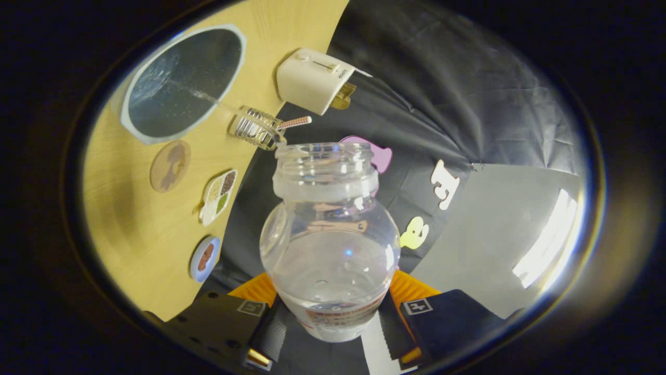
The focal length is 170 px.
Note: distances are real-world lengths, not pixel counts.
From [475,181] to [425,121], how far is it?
76.4cm

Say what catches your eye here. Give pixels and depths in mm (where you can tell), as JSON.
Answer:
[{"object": "round brown coaster", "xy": [170, 165]}, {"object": "small blue-rimmed disc", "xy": [204, 258]}, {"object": "wooden table", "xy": [140, 224]}, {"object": "clear bottle", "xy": [330, 245]}, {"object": "white toaster", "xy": [312, 80], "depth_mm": 281}, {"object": "clear ribbed cup", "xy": [256, 127]}]

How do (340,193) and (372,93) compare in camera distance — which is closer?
(340,193)

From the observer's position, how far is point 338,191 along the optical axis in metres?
0.065

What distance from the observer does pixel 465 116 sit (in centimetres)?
67.0

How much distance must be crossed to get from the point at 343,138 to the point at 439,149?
67.1cm

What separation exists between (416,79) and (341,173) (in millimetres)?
910

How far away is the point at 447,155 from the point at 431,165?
19.9 centimetres

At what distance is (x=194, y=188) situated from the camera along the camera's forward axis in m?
0.237

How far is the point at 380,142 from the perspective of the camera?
80.7 cm

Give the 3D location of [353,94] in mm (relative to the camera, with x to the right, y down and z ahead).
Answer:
(79, -564, 709)

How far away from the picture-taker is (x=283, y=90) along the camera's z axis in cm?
34.2

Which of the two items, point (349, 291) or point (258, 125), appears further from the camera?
point (258, 125)

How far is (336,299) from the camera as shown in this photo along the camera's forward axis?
0.061 metres

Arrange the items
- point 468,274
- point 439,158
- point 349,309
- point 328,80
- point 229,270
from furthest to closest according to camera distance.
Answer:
point 468,274, point 439,158, point 229,270, point 328,80, point 349,309

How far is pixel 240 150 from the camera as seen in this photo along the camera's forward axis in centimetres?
38.8

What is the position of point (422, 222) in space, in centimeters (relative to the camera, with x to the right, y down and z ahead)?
(57.2, 21.6, 102.7)

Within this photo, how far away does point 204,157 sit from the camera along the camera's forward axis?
9.00 inches
